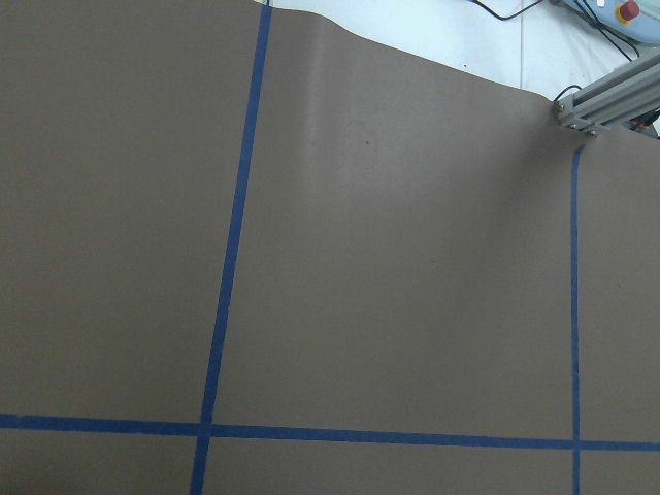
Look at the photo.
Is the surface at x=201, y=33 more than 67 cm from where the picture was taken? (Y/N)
N
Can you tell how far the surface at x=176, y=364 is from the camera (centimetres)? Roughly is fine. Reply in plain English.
Looking through the camera, the surface at x=176, y=364 is about 39 cm away.
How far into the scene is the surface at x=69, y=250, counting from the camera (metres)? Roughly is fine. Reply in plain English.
The surface at x=69, y=250 lies at roughly 0.38 m from the camera.
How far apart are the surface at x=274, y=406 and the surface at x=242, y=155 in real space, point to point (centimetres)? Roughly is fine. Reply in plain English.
Straight-line distance, the surface at x=274, y=406 to the surface at x=242, y=155: 23 cm.
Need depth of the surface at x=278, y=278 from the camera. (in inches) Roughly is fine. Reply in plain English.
Seen from the camera, the surface at x=278, y=278 lies at a depth of 17 in.
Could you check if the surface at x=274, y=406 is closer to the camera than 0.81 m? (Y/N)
Y
